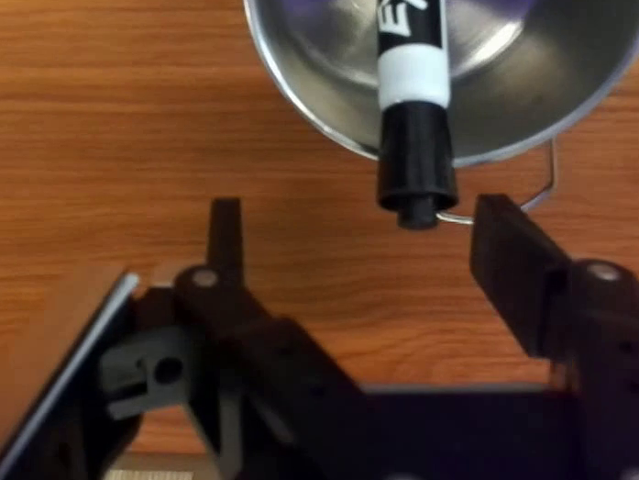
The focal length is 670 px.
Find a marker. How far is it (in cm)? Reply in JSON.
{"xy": [414, 177], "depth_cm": 12.8}
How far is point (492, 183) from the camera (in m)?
0.242
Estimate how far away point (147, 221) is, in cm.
25.7
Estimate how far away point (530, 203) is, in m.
0.233
